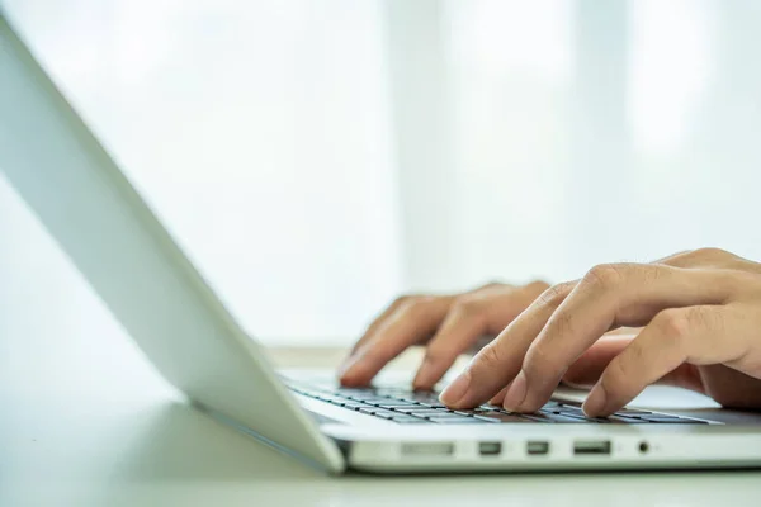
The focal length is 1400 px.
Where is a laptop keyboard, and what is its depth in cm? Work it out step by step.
Position in the image: (487, 412)
Edge pixels: (289, 385), (704, 423)
Apparent size = sqrt((704 - 289)^2 + (423 - 385)^2) = 417 px
Actual size: about 16.1 cm
Depth = focal length * actual size / apparent size = 1400 * 16.1 / 417 = 54.1 cm
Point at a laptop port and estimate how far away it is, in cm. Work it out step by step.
Position in the image: (428, 449)
Edge pixels: (402, 449), (453, 449)
Apparent size = 453 - 402 = 51 px
Actual size: about 1.6 cm
Depth = focal length * actual size / apparent size = 1400 * 1.6 / 51 = 43.9 cm
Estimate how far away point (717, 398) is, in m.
0.607
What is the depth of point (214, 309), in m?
0.421
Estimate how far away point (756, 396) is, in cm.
58.1
